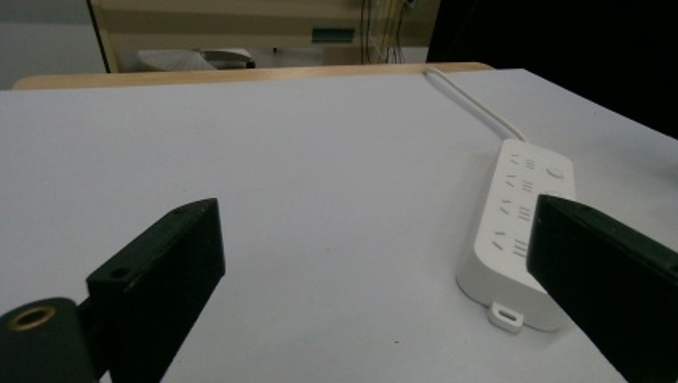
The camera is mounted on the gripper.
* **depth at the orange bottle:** not in the image
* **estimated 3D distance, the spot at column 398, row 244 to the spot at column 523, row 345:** 9.9 cm
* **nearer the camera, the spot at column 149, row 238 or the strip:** the spot at column 149, row 238
